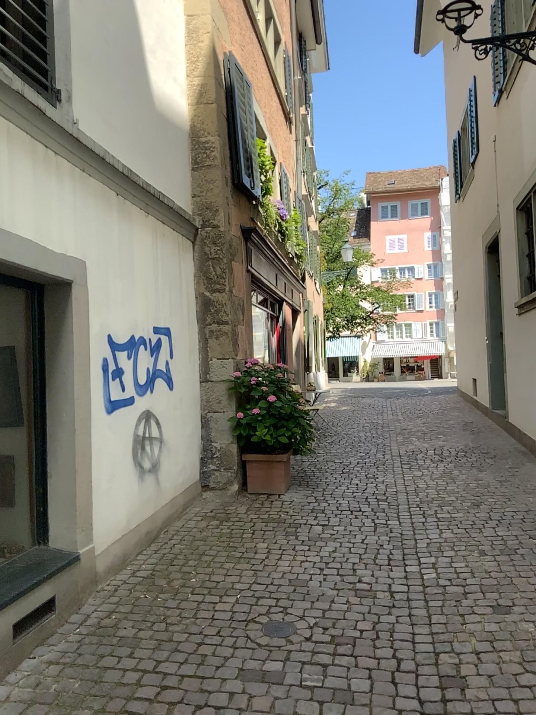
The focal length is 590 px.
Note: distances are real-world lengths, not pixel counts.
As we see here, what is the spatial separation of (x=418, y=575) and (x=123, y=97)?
13.1 feet

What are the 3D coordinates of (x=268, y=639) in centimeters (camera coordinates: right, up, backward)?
(-1, -145, -304)

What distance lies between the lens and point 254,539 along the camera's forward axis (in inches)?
180

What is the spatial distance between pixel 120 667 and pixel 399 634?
4.61 ft

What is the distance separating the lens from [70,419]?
3.53 meters

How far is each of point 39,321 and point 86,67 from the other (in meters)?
1.69

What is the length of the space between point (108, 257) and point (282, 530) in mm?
2491

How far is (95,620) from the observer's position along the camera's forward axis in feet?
10.8

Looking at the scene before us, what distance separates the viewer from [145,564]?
160 inches

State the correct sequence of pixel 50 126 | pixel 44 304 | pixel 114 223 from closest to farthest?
pixel 50 126 < pixel 44 304 < pixel 114 223

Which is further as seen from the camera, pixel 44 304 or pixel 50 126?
pixel 44 304

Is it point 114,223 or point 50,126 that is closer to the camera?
point 50,126

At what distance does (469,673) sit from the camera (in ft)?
8.81

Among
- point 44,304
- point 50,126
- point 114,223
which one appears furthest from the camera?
point 114,223

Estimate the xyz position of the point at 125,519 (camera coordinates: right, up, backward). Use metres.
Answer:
(-0.99, -1.14, -4.12)

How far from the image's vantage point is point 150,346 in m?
4.69

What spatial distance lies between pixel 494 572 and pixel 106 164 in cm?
368

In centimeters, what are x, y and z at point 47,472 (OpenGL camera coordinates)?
(-133, -70, -357)

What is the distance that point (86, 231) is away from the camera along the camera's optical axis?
371 cm

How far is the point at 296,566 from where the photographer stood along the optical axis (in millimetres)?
3990

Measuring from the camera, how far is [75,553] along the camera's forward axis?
3484 mm

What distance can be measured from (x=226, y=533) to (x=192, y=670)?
192 centimetres
